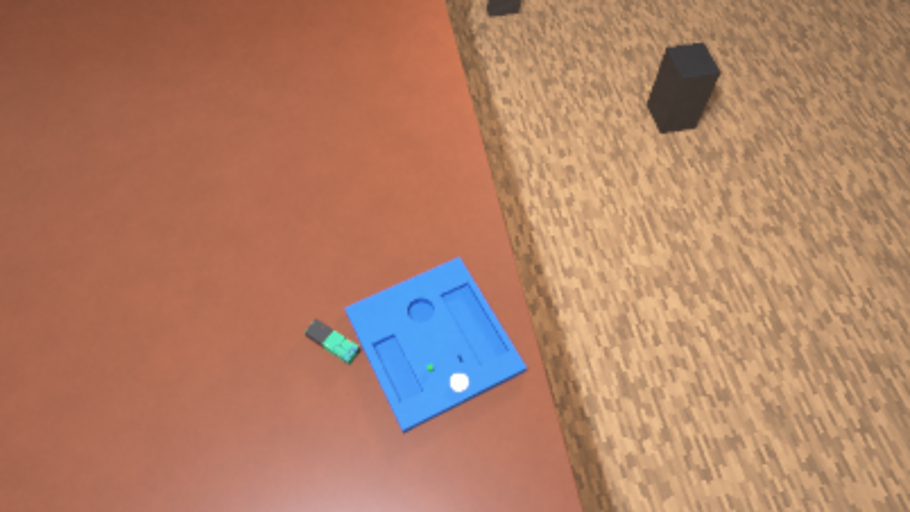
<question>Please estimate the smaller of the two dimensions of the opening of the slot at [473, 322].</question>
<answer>0.05 m</answer>
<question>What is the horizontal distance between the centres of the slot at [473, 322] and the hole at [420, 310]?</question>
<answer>0.08 m</answer>
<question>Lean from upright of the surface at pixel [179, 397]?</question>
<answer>90 deg</answer>
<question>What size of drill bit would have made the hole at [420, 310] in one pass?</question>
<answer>0.04 m</answer>
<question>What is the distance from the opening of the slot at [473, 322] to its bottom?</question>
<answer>0.01 m</answer>
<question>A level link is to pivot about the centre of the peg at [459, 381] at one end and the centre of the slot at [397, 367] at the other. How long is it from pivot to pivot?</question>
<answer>0.09 m</answer>
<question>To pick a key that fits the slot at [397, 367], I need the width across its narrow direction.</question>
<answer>0.04 m</answer>
